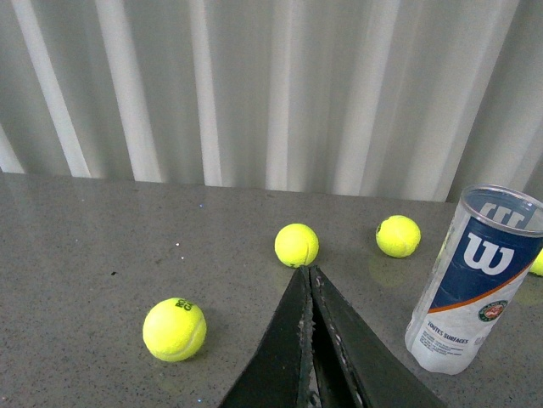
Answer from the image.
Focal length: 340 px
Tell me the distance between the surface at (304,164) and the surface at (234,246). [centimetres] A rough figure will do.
The 3D distance between the surface at (304,164) and the surface at (234,246) comes to 24 cm.
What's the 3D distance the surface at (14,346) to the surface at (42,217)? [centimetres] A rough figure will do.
The estimated distance from the surface at (42,217) to the surface at (14,346) is 29 cm.
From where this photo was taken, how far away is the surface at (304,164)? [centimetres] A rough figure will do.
The z-distance from the camera to the surface at (304,164) is 70 cm.
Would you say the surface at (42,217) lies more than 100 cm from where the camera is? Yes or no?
No.
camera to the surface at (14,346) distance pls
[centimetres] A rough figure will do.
The depth of the surface at (14,346) is 38 cm.
